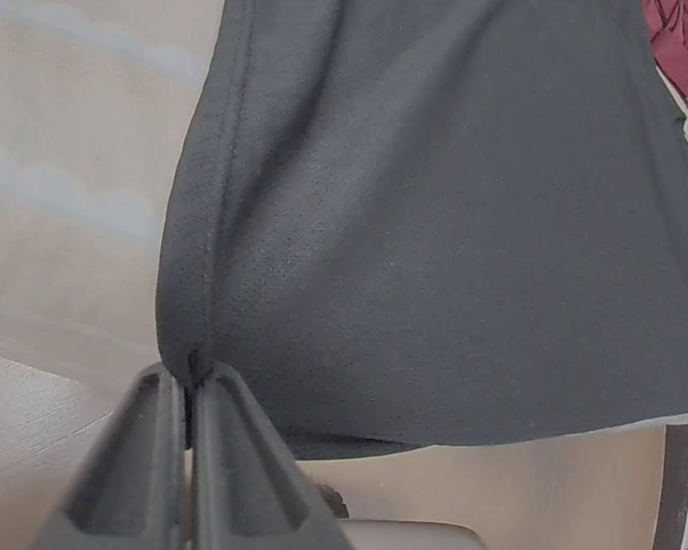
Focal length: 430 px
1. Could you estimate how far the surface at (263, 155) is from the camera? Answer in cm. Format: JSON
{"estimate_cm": 15.5}
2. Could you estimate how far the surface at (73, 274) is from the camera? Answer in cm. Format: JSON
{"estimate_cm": 14.0}
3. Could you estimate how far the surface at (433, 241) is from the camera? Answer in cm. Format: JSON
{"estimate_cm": 19.0}
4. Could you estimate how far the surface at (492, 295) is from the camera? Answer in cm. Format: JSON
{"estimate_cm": 20.1}
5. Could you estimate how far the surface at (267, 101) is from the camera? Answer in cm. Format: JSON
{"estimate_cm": 16.0}
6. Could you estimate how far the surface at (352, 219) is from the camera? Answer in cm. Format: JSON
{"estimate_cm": 16.9}
